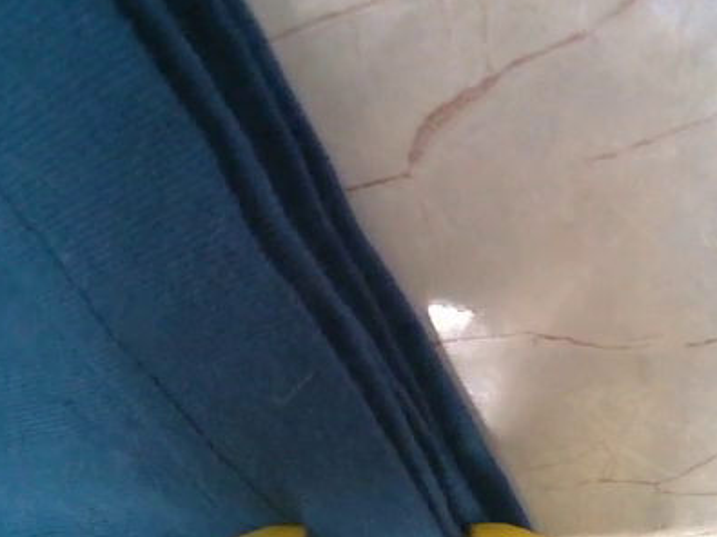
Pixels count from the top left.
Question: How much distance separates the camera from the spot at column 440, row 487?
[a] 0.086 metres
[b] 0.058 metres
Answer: a

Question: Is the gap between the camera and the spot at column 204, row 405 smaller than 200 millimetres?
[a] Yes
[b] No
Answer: a

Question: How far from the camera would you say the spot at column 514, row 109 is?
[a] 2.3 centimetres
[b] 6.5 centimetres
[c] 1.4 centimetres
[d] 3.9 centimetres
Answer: b

